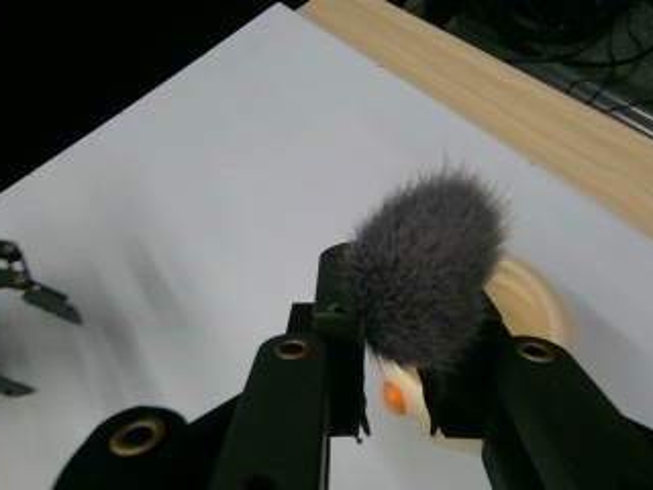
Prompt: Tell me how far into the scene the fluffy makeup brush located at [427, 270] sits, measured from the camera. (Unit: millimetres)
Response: That's 80 mm.

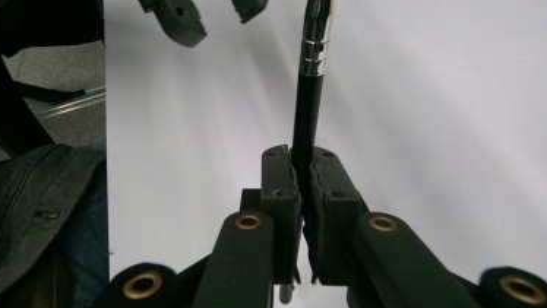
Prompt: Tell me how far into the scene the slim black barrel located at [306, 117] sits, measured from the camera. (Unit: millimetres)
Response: That's 86 mm.

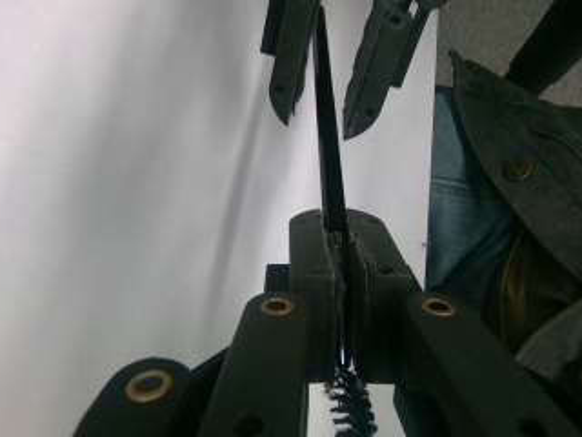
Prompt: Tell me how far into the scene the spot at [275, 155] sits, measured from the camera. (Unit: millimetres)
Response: That's 188 mm.

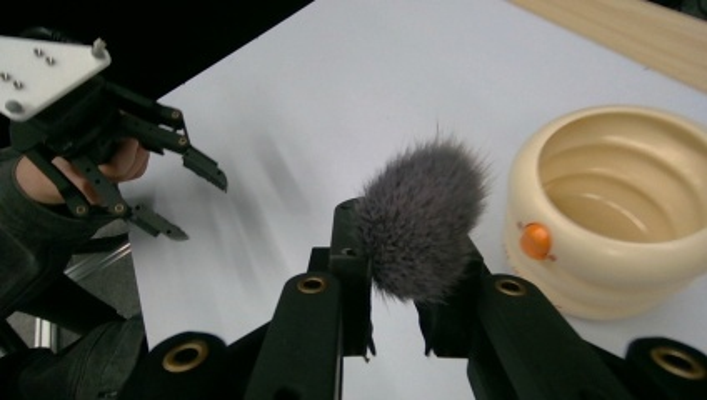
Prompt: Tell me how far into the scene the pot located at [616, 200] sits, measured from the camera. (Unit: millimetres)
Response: That's 247 mm.

